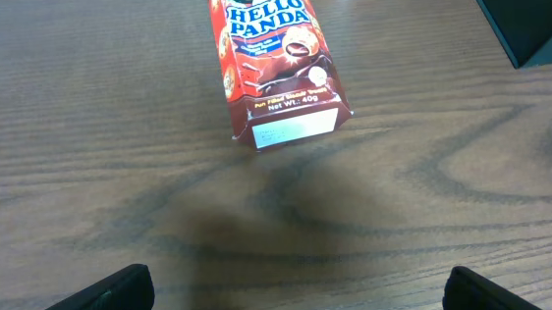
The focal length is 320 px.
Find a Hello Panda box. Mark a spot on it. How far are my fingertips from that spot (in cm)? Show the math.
Where the fingertips would meet: at (292, 281), depth ≈ 9.5 cm
Hello Panda box: at (286, 97), depth ≈ 19.2 cm
Forward = object depth - fingertip depth = 19.2 - 9.5 = 9.7 cm
Right of the fingertips ≈ -0.5 cm
Down from the fingertips ≈ -7.7 cm
Distance = √(forward² + right² + down²) = √(9.7² + (-0.5)² + (-7.7)²) = 12.4 cm
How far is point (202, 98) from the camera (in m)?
0.238
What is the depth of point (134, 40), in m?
0.256
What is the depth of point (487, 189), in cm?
22.0
